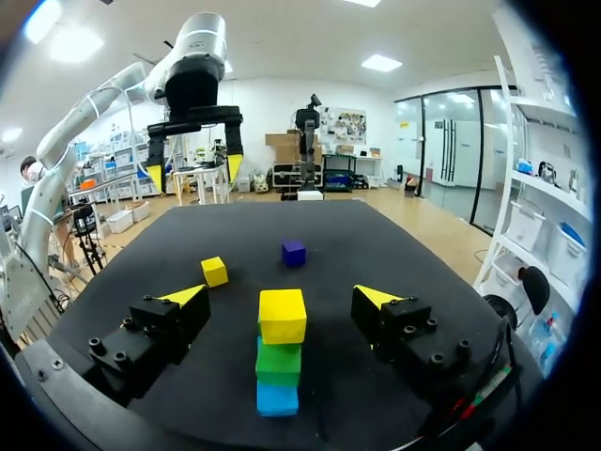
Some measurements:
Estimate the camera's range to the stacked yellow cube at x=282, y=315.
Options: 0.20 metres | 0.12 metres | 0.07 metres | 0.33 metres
0.12 metres
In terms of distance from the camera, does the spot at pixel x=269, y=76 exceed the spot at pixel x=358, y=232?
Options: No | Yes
Yes
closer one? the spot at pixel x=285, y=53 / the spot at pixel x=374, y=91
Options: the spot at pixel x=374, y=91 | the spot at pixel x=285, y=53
the spot at pixel x=285, y=53
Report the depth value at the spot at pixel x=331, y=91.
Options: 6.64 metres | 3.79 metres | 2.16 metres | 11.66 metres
3.79 metres
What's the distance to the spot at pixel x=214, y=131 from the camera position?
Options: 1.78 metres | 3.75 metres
3.75 metres
